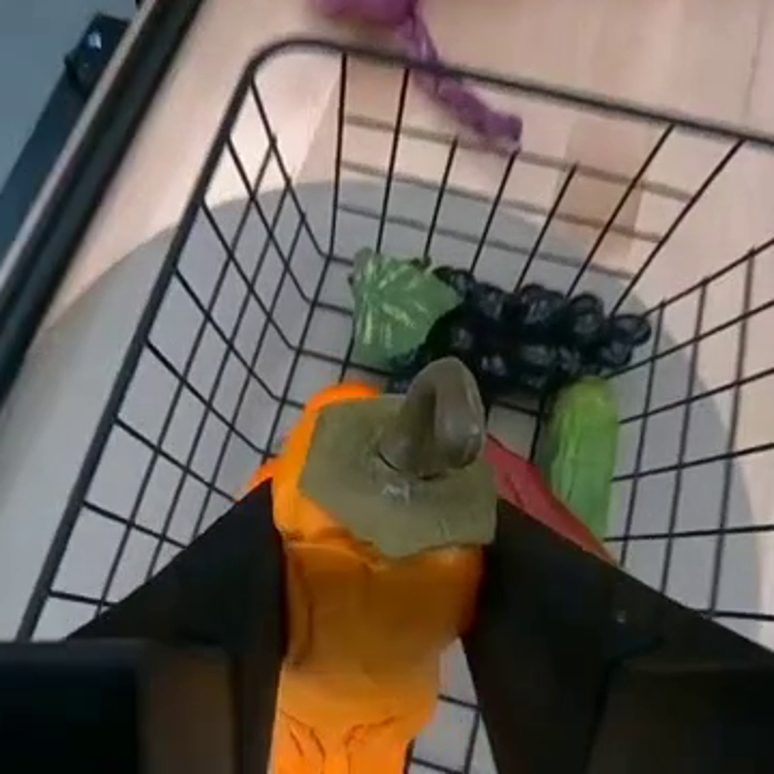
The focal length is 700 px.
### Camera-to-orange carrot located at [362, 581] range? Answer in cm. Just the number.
8.4

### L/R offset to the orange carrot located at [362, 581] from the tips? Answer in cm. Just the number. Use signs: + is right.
-0.4

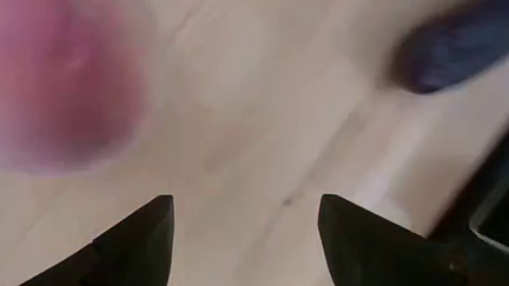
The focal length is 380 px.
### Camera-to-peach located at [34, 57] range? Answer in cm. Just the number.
15.8

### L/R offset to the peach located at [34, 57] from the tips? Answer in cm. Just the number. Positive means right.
-8.2

